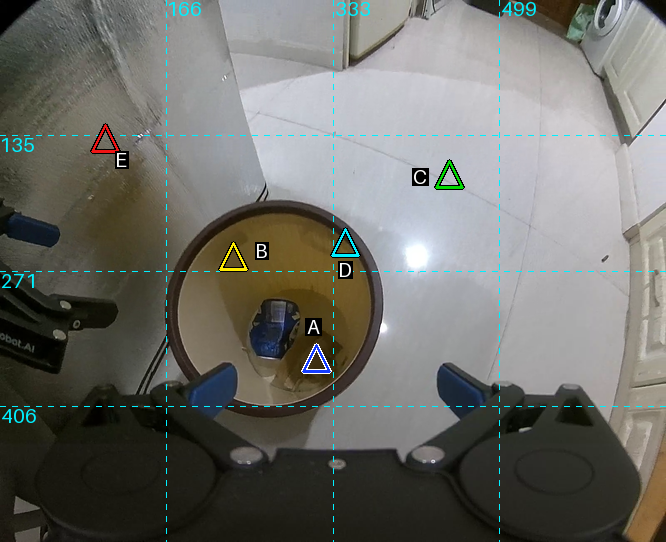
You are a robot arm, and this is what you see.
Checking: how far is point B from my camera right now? Approximately 0.417 metres.
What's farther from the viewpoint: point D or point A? Point A lies farther out.
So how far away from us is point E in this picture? Roughly 0.228 metres.
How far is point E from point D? Estimated: 0.310 metres.
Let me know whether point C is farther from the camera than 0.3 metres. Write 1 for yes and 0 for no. 1
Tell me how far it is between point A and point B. Looks like 0.254 metres.
